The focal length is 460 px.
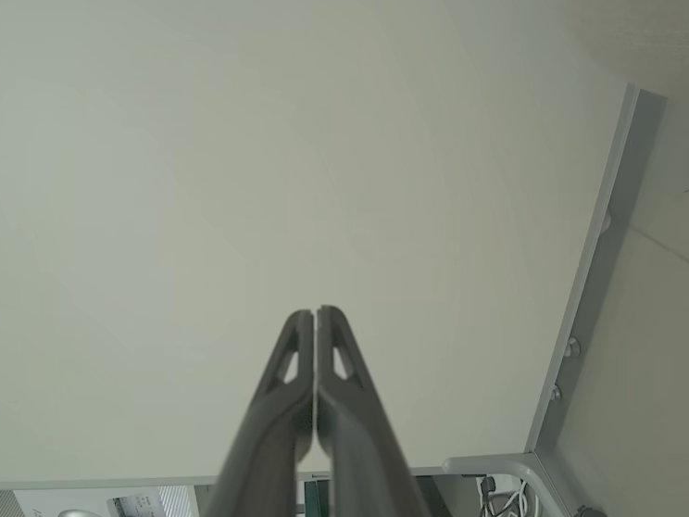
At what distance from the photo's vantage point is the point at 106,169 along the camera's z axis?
1.866ft

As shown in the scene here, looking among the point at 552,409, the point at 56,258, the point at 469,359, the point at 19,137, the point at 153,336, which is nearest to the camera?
the point at 19,137

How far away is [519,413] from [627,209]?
15.47 inches

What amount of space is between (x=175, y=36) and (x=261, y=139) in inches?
6.15

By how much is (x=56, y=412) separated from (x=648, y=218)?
3.101ft

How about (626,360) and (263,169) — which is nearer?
(263,169)

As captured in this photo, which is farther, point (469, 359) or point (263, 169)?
point (469, 359)

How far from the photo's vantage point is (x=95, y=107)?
1.760ft

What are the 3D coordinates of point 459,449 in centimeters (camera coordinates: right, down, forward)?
(20.9, 35.1, 86.6)

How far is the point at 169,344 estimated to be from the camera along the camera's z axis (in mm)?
689

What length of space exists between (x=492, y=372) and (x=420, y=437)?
0.575 feet

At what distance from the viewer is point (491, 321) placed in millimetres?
753

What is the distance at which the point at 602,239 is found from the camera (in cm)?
76.7

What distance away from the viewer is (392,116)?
23.36 inches

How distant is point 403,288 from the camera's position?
27.74 inches

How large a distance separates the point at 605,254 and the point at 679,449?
0.957ft

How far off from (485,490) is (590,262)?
27.51 inches

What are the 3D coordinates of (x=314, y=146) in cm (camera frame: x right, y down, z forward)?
(-4.0, -14.6, 59.5)

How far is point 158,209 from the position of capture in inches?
23.64

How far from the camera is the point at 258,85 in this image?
554mm

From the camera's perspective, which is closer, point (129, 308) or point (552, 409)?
point (129, 308)

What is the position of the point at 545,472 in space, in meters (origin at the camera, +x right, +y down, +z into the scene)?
(0.358, 0.384, 0.853)

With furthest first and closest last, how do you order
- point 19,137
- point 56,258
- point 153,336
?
point 153,336, point 56,258, point 19,137
